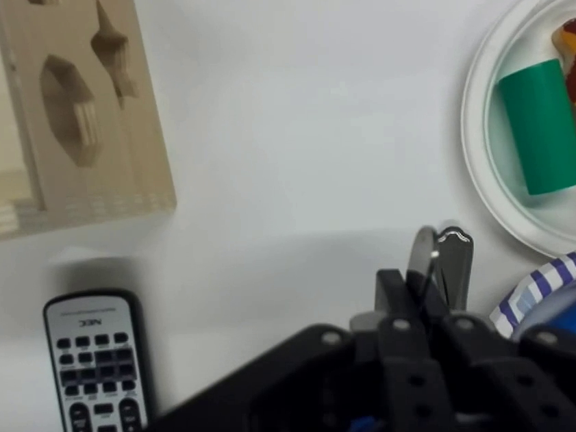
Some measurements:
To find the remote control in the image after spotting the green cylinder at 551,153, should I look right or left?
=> left
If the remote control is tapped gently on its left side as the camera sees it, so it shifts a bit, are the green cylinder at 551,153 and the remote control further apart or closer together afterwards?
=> closer together
